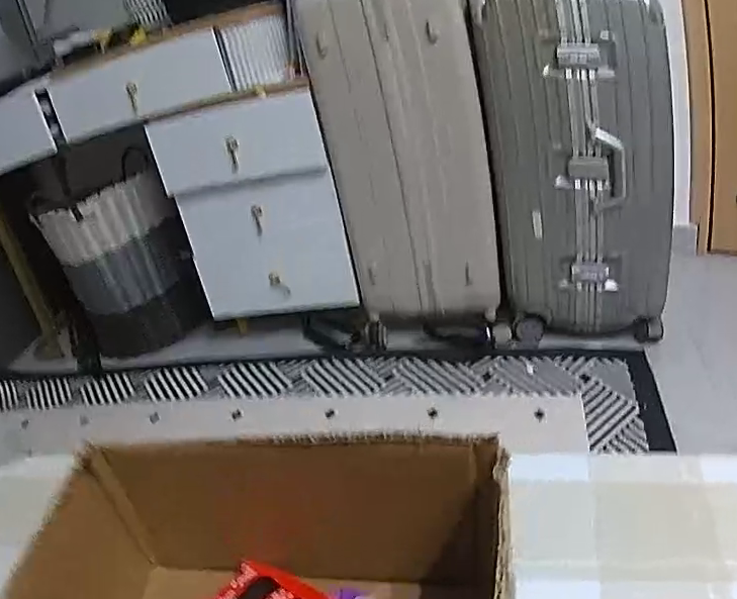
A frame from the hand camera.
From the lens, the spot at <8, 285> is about 1.66 m away.
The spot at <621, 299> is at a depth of 1.23 m.
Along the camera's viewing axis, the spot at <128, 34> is 1.22 m out.
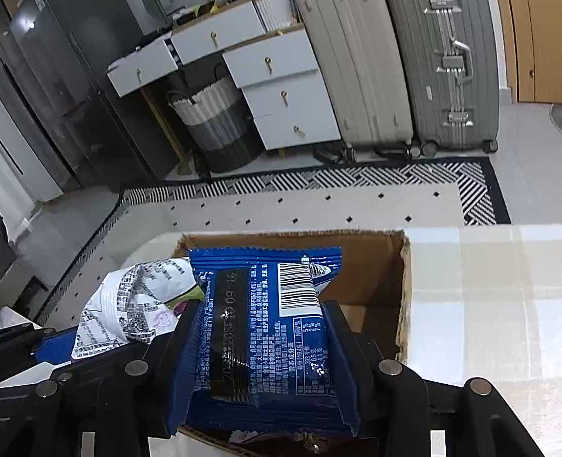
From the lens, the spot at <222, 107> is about 1.40 m away.
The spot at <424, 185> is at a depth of 1.04 m.
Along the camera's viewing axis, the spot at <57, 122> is 1.73 m out.
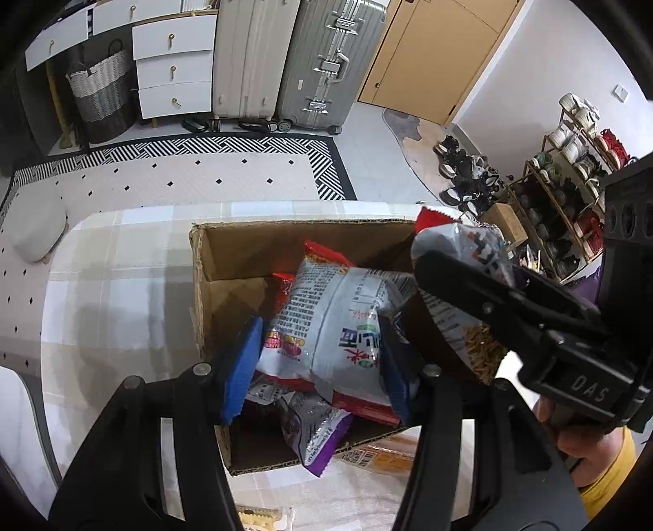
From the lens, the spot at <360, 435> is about 0.14 m away.
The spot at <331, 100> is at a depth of 1.01 m.
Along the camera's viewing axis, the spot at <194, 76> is 0.78 m out.
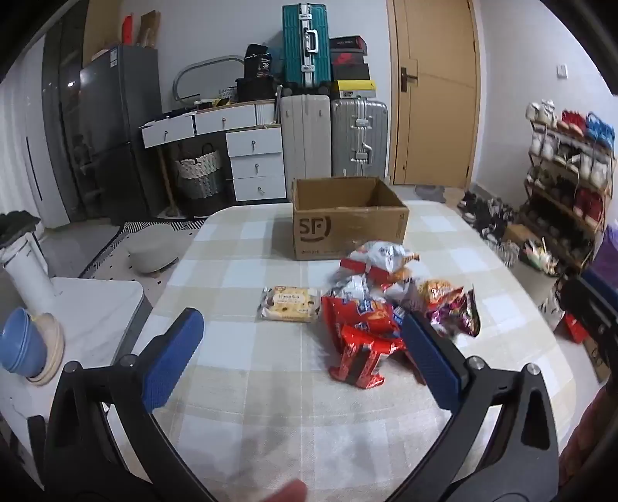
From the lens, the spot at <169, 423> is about 0.20 m away.
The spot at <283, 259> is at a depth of 0.49 m.
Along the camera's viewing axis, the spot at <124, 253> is 1.39 m out.
